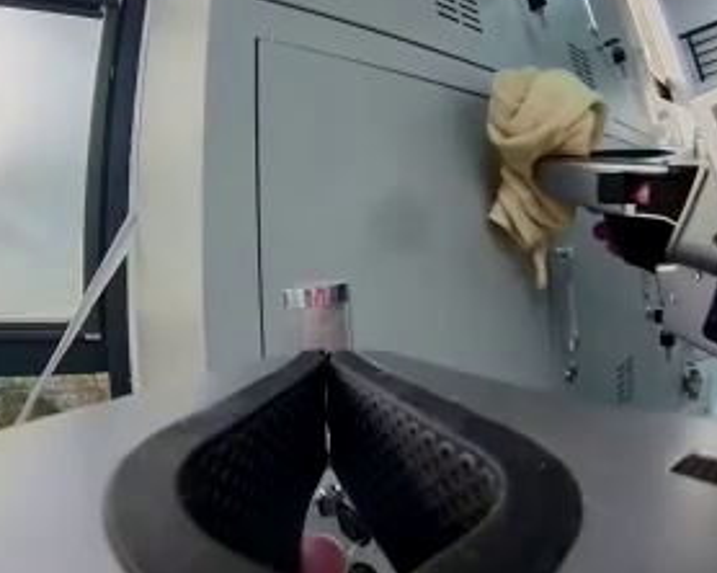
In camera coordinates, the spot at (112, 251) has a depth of 0.49 meters.
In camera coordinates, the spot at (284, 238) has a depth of 0.21 meters.
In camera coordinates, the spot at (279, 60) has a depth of 0.20 meters.
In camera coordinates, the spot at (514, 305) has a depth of 0.33 meters.
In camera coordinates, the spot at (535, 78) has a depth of 0.24 meters.
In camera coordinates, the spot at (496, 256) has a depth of 0.32 meters.
